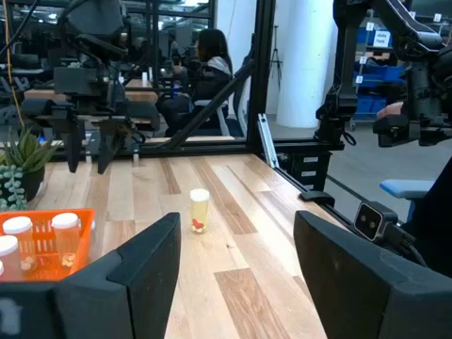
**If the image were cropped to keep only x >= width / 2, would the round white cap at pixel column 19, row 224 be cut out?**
yes

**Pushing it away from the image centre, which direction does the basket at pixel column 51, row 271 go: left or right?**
left

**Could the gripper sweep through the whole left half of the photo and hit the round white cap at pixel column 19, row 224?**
yes

